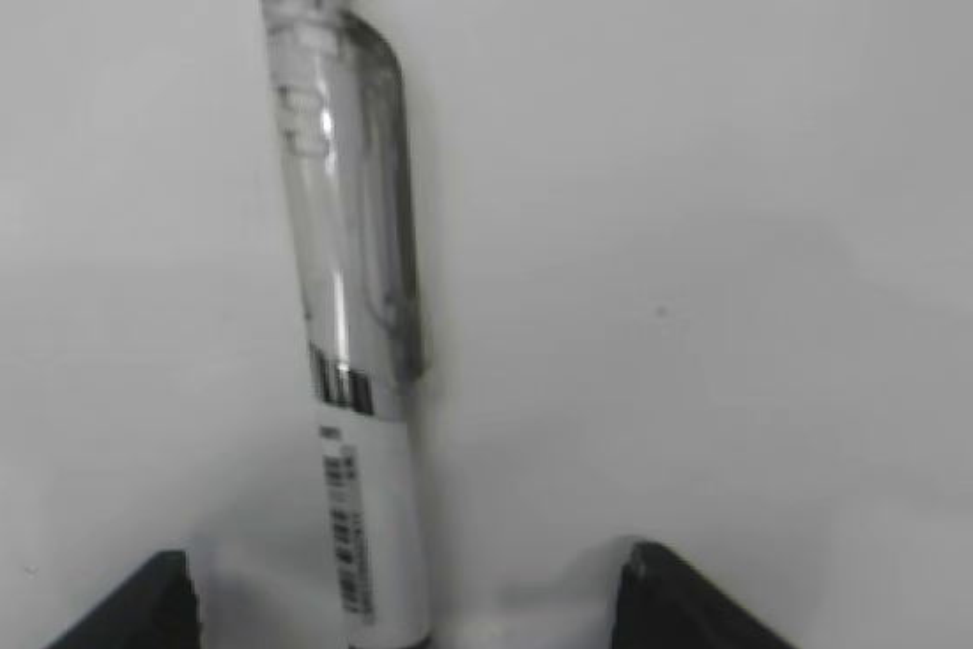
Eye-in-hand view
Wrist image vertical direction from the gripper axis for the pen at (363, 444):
up
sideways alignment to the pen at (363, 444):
left 0.2 in
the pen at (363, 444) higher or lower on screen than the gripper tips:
higher
